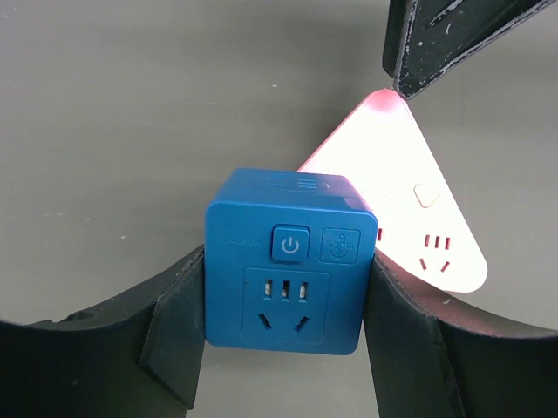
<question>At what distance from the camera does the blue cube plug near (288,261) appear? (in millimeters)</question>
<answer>Around 117 mm.</answer>
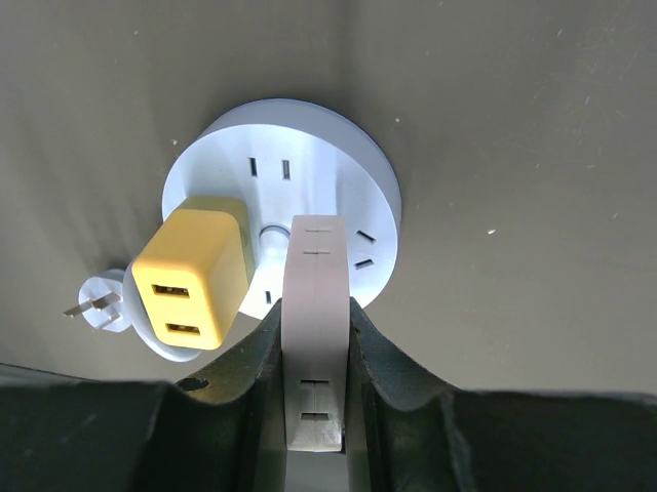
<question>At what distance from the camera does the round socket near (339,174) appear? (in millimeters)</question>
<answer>Around 145 mm.</answer>
